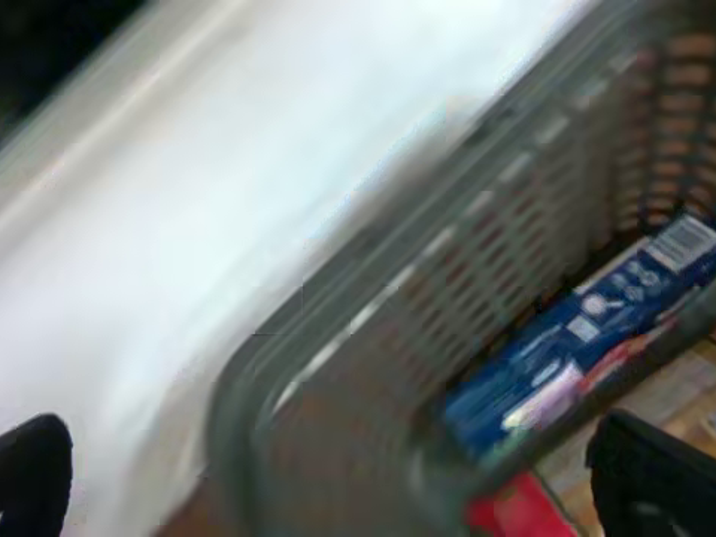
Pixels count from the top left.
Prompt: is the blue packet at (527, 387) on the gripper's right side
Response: yes

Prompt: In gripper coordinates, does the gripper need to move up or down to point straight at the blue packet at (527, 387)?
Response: down

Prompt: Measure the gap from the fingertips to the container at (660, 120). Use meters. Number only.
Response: 0.373

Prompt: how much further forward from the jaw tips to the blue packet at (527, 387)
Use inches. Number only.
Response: 9.5

